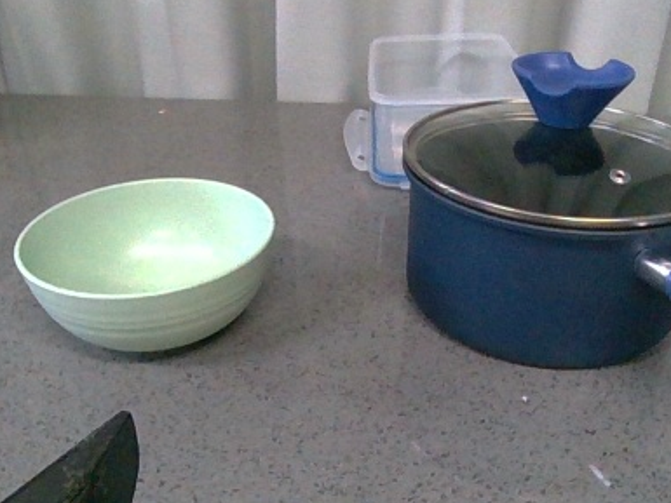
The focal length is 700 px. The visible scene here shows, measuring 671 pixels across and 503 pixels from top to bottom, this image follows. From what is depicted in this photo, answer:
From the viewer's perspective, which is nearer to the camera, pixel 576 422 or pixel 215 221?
pixel 576 422

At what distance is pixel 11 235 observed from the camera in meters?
0.493

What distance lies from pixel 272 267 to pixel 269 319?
0.059 m

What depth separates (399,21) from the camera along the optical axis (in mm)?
713

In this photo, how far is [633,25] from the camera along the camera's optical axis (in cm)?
66.9

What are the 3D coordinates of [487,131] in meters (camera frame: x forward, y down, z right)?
(0.400, -0.069, 0.087)

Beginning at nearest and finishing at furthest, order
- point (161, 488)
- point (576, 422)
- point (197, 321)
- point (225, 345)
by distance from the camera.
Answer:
1. point (161, 488)
2. point (576, 422)
3. point (197, 321)
4. point (225, 345)

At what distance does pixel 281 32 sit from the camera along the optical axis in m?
0.721

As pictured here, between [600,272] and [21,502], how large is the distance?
0.926ft

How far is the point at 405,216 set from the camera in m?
0.509

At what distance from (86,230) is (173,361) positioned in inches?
4.11

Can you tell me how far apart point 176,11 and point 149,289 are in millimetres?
403

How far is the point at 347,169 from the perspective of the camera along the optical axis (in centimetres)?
59.1

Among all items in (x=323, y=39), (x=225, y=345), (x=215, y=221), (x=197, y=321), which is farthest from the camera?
(x=323, y=39)

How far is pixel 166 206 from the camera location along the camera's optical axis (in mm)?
433

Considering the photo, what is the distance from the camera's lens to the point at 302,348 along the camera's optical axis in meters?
0.370

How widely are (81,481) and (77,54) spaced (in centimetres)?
76.7

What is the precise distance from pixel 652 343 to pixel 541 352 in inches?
2.49

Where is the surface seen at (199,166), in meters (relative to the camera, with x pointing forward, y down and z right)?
(0.601, -0.073, -0.116)

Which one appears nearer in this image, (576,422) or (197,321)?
(576,422)

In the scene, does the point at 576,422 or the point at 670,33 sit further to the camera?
the point at 670,33

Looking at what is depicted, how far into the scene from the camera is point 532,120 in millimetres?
404

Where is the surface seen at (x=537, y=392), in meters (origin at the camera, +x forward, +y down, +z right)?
(0.336, 0.070, 0.099)
